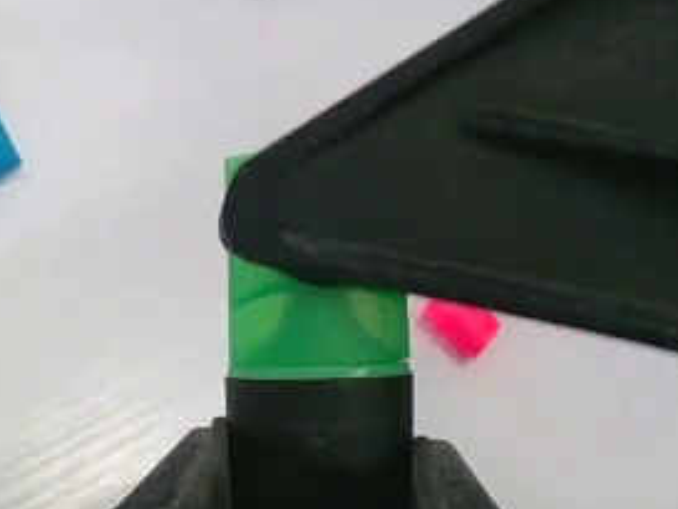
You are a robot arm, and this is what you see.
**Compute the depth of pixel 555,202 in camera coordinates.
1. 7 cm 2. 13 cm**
2

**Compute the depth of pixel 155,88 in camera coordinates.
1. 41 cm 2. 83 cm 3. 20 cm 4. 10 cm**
1

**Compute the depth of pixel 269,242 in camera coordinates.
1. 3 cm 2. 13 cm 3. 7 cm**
2

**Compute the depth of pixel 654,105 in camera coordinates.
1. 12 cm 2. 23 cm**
1

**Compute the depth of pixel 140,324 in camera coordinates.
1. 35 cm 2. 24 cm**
1

